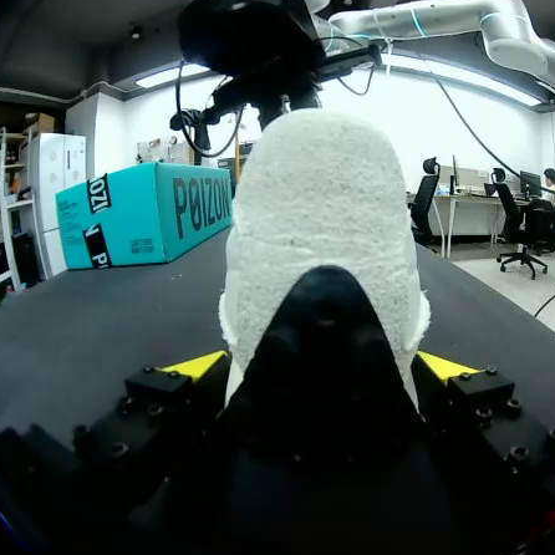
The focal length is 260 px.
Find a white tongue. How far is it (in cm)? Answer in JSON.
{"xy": [320, 191], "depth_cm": 6.8}
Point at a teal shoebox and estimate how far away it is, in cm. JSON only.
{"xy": [146, 213], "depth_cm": 33.0}
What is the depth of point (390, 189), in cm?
7.0
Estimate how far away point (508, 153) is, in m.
2.967
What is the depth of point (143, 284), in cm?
27.7
